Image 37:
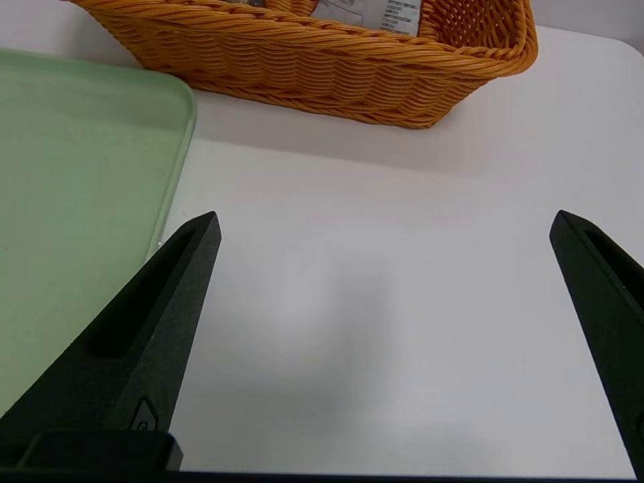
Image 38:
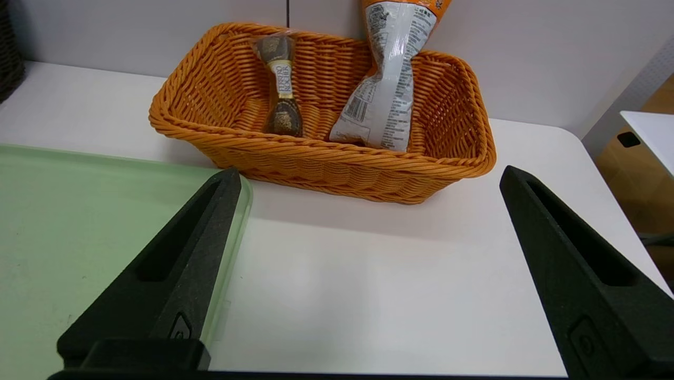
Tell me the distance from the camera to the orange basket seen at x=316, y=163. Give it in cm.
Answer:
30.1 centimeters
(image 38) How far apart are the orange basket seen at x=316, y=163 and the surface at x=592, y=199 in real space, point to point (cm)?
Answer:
33.4 centimeters
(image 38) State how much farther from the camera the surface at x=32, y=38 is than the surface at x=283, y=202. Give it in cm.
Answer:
8.5 centimeters
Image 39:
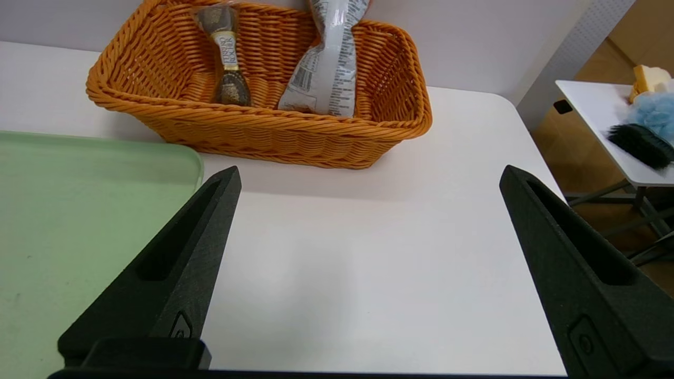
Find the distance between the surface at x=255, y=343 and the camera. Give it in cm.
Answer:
25.2 centimeters
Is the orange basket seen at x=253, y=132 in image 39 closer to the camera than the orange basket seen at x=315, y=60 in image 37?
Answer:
no
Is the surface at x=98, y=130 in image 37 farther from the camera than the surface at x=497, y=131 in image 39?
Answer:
no
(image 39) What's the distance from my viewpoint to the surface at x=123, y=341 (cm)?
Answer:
6.2 centimeters
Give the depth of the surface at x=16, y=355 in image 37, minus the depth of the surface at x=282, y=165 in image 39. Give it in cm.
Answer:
-15.3 centimeters
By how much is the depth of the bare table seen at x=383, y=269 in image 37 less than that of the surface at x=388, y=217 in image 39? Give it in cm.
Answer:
8.1 centimeters
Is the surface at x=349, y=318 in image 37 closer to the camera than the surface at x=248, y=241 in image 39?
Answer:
yes
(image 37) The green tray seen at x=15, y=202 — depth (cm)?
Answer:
26.3 centimeters
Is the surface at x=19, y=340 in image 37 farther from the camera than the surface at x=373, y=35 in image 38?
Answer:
no
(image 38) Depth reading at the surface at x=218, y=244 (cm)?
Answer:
10.5 centimeters
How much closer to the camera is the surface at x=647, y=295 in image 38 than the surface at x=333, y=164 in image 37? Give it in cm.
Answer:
23.5 centimeters
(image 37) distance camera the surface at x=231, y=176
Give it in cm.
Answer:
29.3 centimeters
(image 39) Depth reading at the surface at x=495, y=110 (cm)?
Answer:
49.5 centimeters
